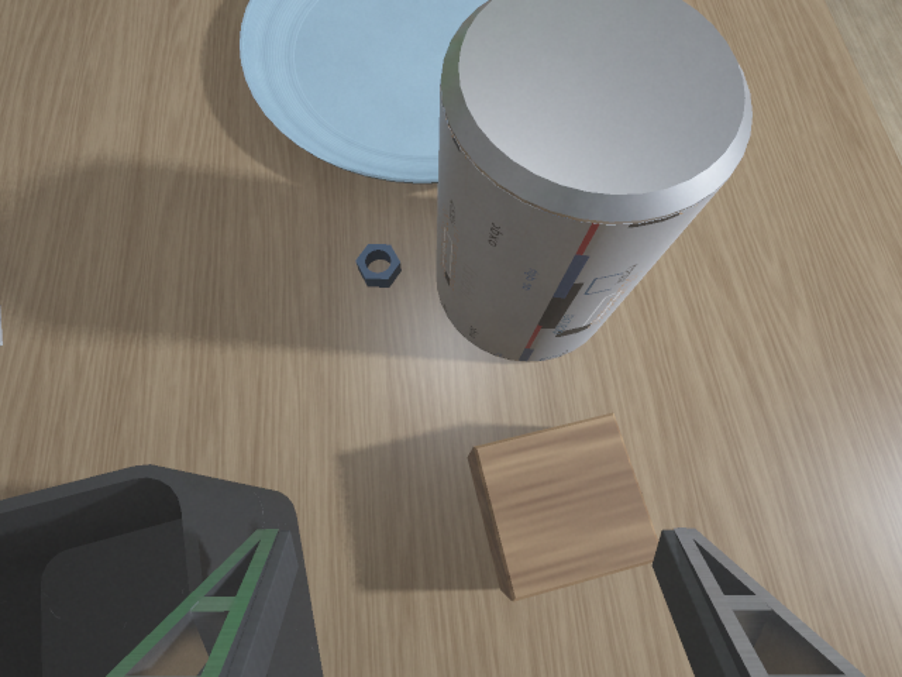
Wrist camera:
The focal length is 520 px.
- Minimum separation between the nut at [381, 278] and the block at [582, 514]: 7.7 centimetres
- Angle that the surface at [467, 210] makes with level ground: 90°
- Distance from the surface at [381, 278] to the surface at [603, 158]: 11.8 centimetres
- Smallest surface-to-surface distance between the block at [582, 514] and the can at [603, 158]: 2.9 centimetres
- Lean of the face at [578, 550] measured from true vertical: 90°
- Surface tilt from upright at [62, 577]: 90°
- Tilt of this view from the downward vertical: 20°
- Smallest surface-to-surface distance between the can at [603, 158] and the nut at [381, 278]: 1.5 centimetres
